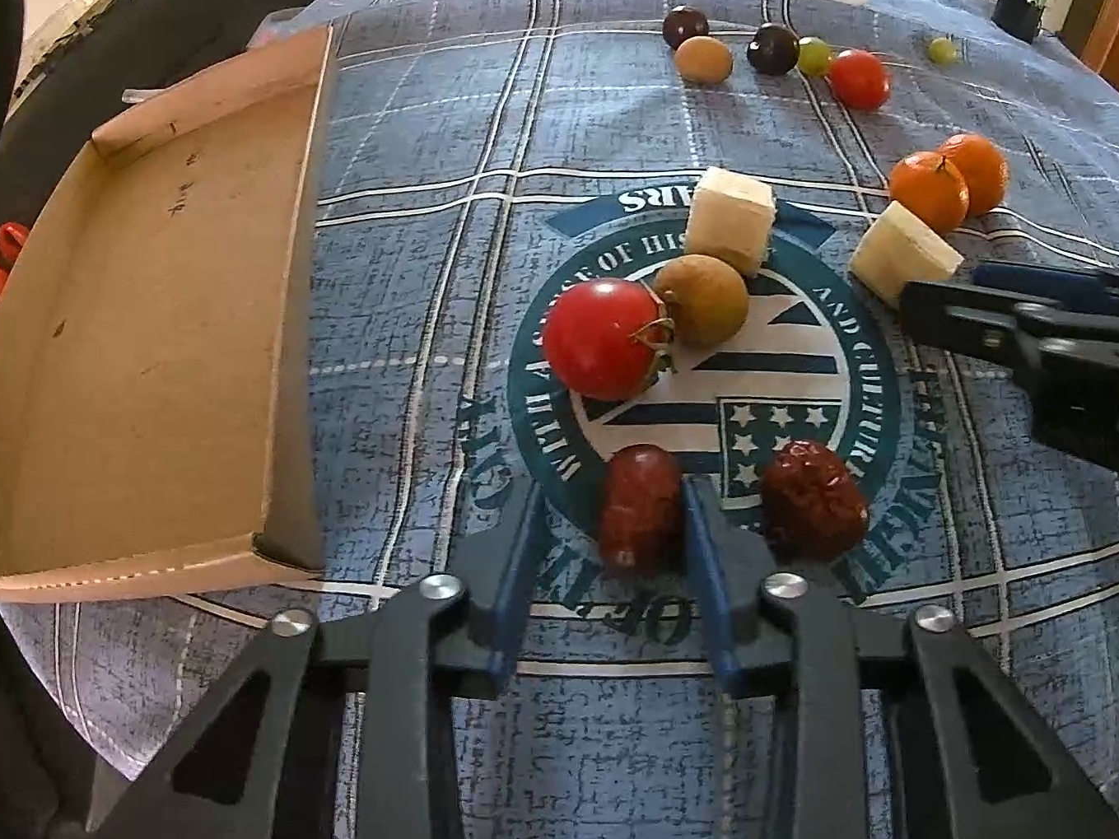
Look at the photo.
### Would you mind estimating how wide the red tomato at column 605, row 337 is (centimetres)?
about 3.2 cm

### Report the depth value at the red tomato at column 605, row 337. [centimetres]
about 12.3 cm

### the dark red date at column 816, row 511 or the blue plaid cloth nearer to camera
the dark red date

